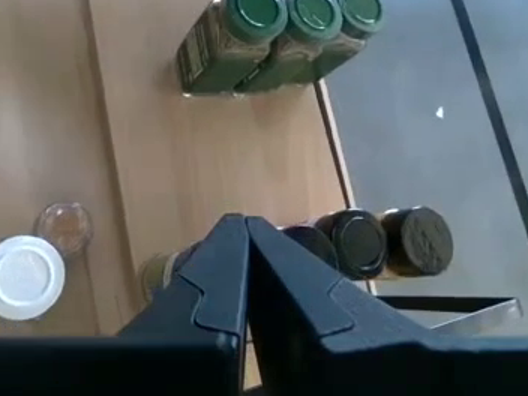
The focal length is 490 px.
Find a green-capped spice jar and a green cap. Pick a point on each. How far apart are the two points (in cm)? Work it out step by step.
Green-capped spice jar: at (225, 47), depth ≈ 32.7 cm
Green cap: at (255, 12), depth ≈ 31.4 cm
Gap across the image ≈ 2.7 cm
Depth gap = 32.7 - 31.4 = 1.3 cm
Total distance = sqrt(gap across the image^2 + depth gap^2) = sqrt(2.7^2 + 1.3^2) = 3.0 cm
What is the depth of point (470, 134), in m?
1.772
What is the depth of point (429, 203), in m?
1.624
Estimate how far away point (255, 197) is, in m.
0.398
